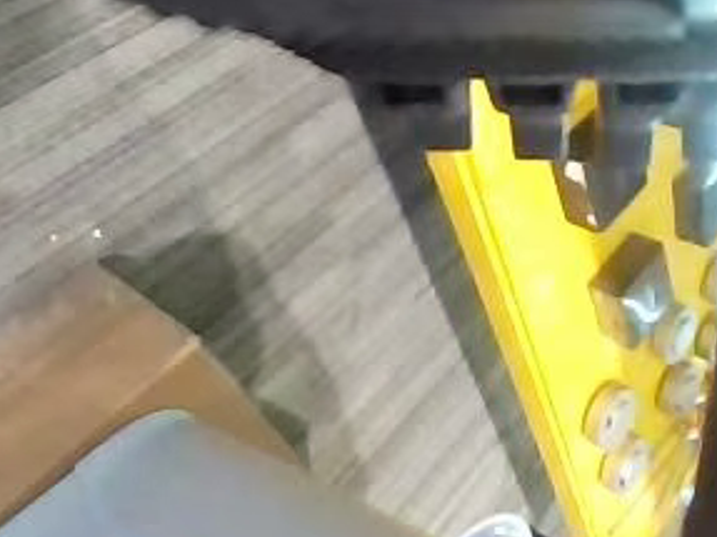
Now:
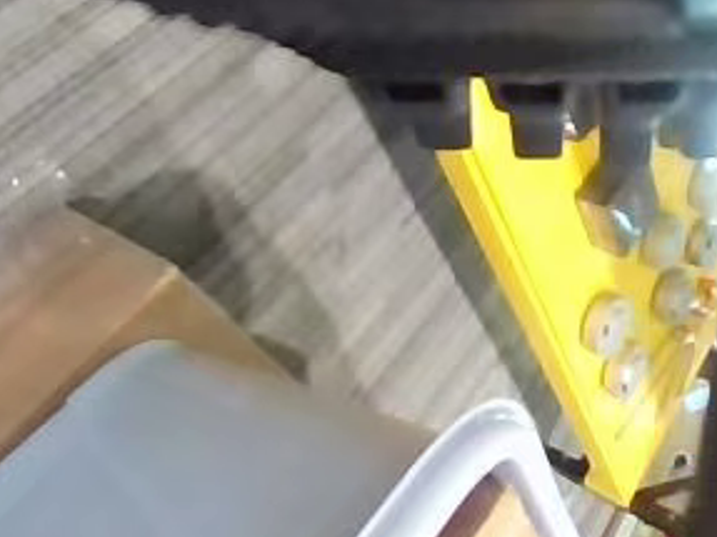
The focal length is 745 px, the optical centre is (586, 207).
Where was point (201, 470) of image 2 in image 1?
out of view
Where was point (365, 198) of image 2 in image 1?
[383, 269]
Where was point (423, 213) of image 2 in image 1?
[437, 286]
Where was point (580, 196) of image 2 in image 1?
[594, 285]
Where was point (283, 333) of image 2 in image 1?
[287, 398]
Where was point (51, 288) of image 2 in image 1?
[74, 347]
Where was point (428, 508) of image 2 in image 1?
out of view
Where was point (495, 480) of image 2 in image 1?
out of view
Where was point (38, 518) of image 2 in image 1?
out of view
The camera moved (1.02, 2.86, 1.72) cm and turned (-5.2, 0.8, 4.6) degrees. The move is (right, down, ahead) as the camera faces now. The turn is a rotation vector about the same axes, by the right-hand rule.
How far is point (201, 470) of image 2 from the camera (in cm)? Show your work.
In image 1: out of view, so can't triangulate
Estimated depth: about 43.7 cm
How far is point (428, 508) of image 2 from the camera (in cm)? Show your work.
In image 1: out of view, so can't triangulate
Estimated depth: about 37.3 cm
